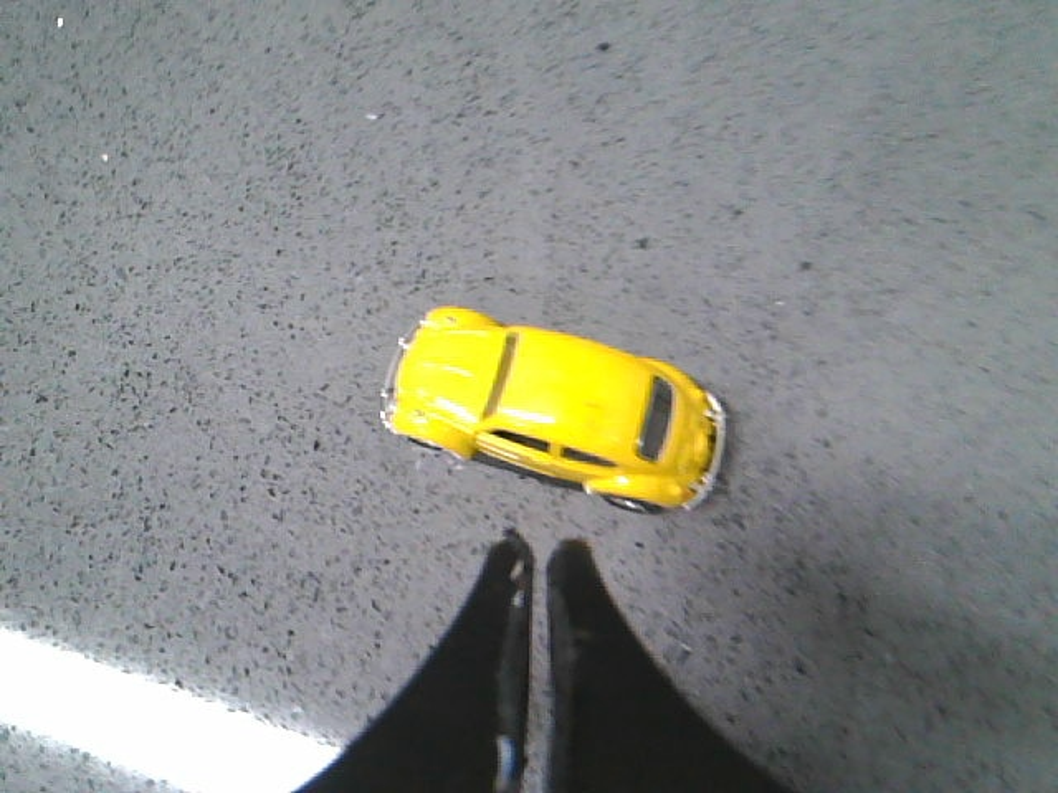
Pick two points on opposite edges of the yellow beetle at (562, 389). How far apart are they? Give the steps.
Real size ≈ 4.6 cm
Endpoints: (536, 472), (579, 337)
Size in the image = sqrt((579 - 536)^2 + (472 - 337)^2) = 142 px
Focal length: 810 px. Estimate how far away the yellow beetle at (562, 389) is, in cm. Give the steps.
Distance = focal length * real size / size in the image = 810 * 4.6 / 142 = 26.2 cm
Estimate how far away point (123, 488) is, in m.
0.273
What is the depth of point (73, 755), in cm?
24.6
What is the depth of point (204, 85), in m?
0.329
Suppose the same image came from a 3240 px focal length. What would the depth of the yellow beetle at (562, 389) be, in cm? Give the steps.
Distance = focal length * real size / size in the image = 3240 * 4.6 / 142 = 105.0 cm
